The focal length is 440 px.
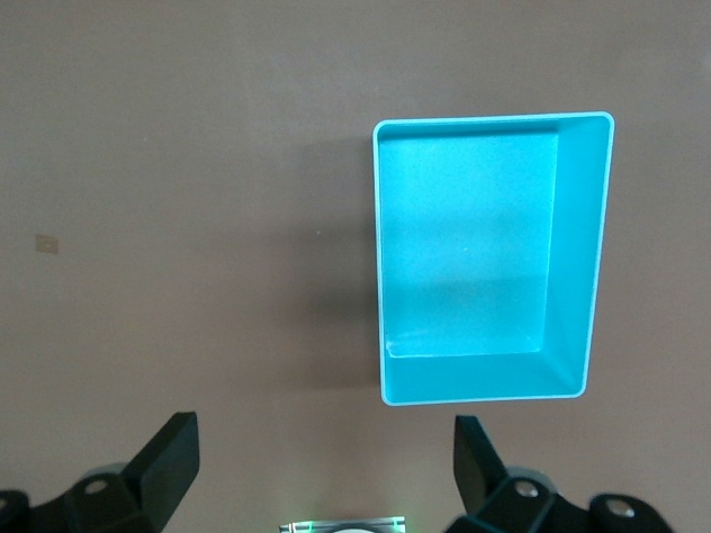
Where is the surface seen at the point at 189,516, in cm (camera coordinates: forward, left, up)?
(67.8, 26.1, -39.3)

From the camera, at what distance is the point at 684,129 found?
0.523m

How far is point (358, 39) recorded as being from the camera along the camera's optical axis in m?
0.500

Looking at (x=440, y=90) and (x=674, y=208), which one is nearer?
(x=440, y=90)

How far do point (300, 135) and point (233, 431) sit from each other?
1.411 feet

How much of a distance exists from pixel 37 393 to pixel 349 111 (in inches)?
23.11

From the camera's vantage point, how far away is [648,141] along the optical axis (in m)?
0.527

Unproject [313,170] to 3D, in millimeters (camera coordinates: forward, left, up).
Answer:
(538, 52, 119)

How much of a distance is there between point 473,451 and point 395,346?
1.574 ft

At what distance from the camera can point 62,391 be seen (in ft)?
2.034

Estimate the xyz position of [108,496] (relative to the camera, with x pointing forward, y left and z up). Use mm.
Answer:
(103, 59, -55)

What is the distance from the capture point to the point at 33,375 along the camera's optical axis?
2.011ft

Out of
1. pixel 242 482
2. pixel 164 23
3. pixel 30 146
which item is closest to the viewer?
pixel 164 23

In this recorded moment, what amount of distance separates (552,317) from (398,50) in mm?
385

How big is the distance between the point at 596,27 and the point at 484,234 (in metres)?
0.267

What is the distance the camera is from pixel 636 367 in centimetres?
60.7

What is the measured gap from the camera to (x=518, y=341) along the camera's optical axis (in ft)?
1.954

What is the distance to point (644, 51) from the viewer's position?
50.1cm

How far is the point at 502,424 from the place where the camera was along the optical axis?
24.87 inches

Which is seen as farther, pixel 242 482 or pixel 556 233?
pixel 242 482

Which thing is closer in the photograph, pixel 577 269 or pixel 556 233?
pixel 577 269

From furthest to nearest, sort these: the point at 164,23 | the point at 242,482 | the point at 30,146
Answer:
the point at 242,482 → the point at 30,146 → the point at 164,23

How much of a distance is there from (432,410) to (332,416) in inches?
5.71
